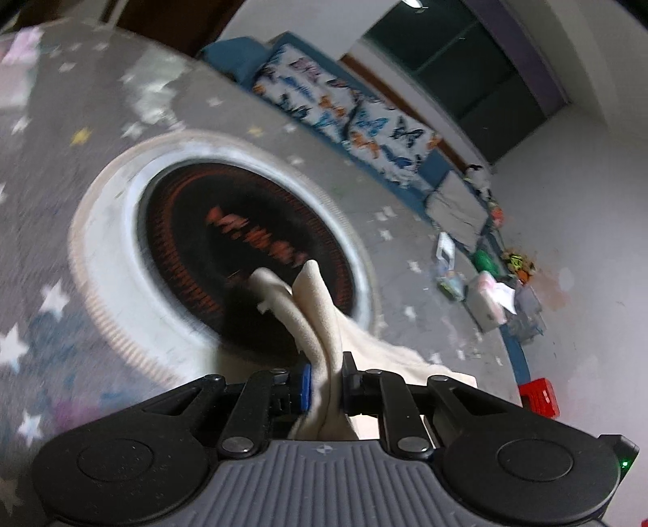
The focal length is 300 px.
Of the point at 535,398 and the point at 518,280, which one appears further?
the point at 518,280

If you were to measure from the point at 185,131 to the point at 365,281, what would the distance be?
0.907ft

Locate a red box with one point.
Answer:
(541, 397)

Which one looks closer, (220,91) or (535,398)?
(220,91)

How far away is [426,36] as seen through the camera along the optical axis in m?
1.873

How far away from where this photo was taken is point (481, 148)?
8.899 ft

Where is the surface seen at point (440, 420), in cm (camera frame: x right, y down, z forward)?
(3.3, 3.9, 7.7)

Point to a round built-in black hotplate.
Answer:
(243,247)

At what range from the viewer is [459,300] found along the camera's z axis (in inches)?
21.14

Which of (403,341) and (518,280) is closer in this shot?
(403,341)

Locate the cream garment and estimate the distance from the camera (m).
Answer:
(312, 308), 0.164 m

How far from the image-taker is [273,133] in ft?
1.362

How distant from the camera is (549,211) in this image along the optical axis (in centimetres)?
210.4

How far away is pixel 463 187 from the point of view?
213.3 centimetres

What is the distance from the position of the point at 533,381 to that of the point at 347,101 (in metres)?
2.104

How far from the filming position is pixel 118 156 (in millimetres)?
204

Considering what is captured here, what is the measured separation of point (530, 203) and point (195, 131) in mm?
2967

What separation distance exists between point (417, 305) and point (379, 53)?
2388mm

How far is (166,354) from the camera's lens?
0.161m

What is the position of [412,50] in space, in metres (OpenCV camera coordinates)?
(0.771, -2.102, 2.000)
